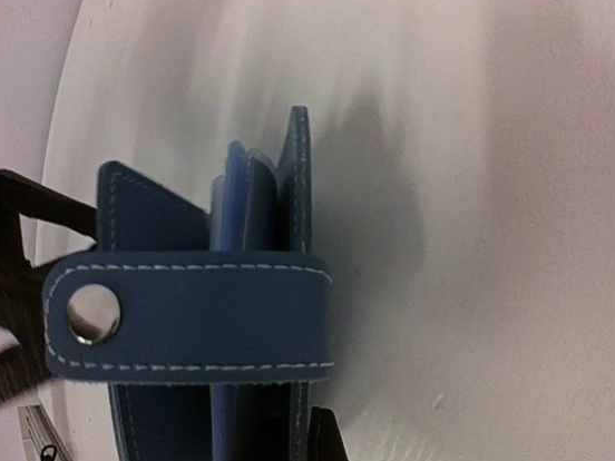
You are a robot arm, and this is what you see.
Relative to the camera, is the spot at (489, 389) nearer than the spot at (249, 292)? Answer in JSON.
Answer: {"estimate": false}
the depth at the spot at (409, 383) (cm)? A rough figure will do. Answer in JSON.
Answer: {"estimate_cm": 11}
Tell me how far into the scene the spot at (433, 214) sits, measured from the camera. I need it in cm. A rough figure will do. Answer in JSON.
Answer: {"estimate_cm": 10}
